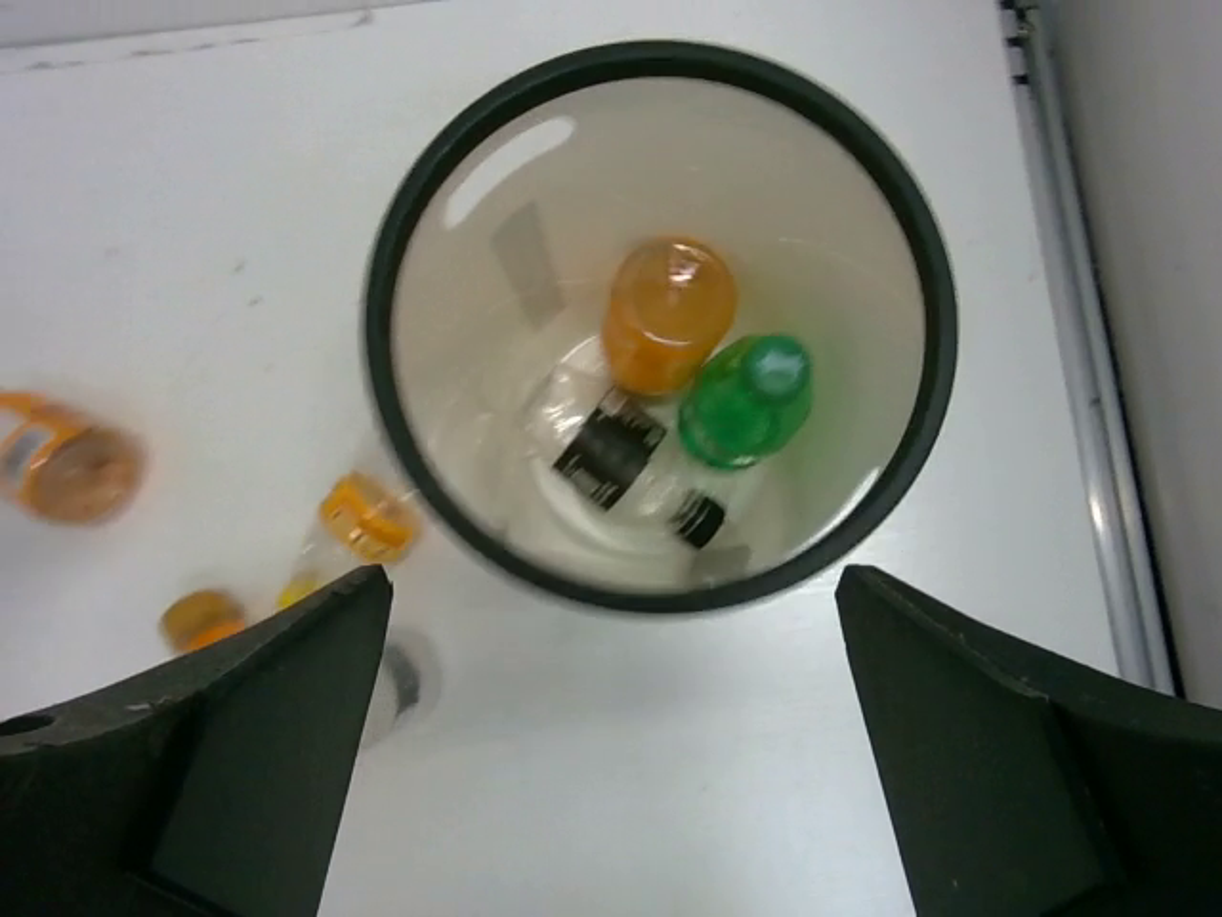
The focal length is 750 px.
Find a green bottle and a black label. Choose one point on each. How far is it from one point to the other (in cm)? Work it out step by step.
Green bottle: pixel (745, 402), depth ≈ 34.4 cm
Black label: pixel (611, 453), depth ≈ 44.5 cm
Difference across the image ≈ 6.6 cm
Depth difference = 44.5 − 34.4 = 10.1 cm
Total distance = √(difference across the image² + depth difference²) = √(6.6² + 10.1²) = 12.1 cm
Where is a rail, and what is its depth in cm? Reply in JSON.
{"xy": [1070, 287], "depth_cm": 50.3}
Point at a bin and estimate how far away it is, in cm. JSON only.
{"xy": [480, 213], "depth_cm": 28.8}
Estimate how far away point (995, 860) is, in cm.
8.8
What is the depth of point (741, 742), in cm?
46.1
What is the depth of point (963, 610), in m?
0.470
